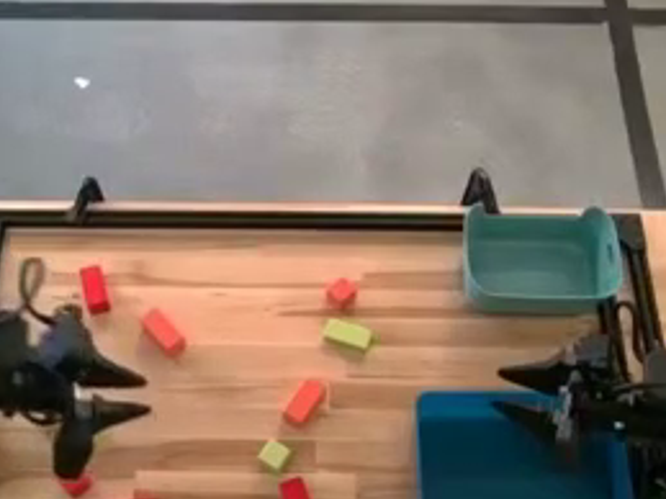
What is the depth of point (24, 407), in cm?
81.1
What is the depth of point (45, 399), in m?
0.81
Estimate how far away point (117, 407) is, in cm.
84.5
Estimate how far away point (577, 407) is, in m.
0.88
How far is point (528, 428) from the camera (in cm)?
90.7
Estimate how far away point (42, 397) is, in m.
0.81
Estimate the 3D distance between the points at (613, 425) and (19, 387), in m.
0.62
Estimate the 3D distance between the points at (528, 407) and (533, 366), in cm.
6.8
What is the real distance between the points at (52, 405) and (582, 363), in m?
0.54
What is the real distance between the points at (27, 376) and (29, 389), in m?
0.01
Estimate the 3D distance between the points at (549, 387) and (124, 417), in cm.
48.3
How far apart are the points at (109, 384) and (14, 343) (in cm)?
17.3
